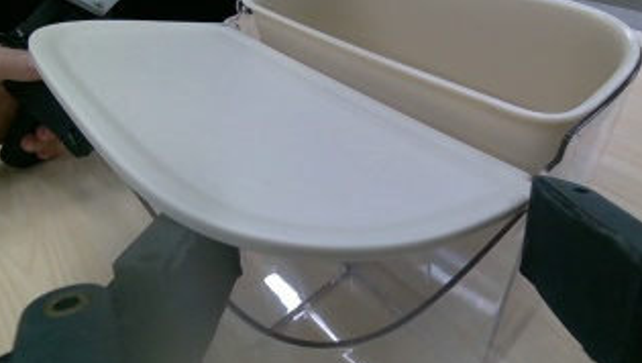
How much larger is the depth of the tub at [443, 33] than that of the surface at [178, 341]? Just about 13.1 cm.
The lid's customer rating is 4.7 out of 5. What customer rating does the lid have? The lid has a customer rating of 4.7 out of 5.
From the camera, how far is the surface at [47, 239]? The camera is 30.6 cm from the surface at [47, 239].
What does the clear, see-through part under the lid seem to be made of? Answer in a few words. Transparent plastic
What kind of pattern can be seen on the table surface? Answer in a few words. A light wood grain
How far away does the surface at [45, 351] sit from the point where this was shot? It's roughly 5.6 cm from the lens.
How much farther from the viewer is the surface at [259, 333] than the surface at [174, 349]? It's 15.6 cm farther away.
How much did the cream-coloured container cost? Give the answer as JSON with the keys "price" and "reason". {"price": null, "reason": "The photo doesn't show what the container cost."}
